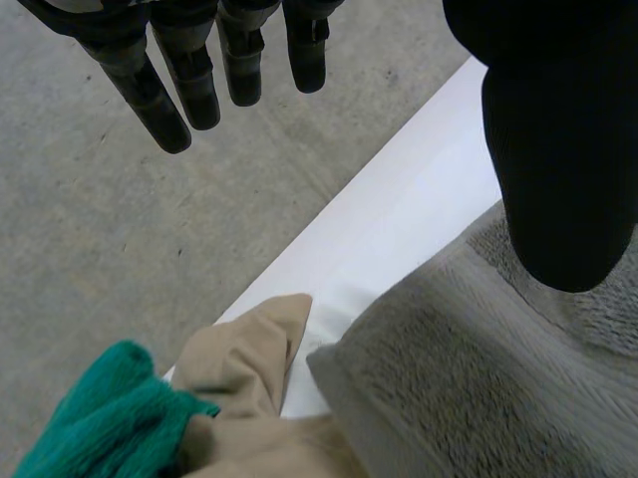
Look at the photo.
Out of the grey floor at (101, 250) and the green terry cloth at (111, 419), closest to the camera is the green terry cloth.
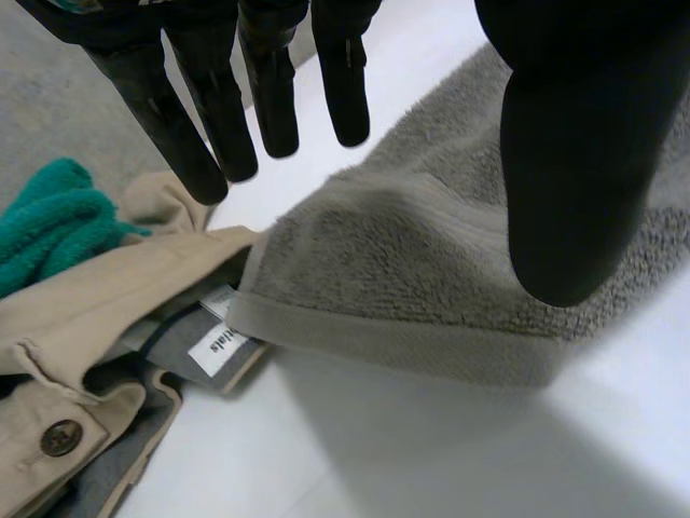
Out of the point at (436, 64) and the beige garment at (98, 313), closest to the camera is the beige garment at (98, 313).
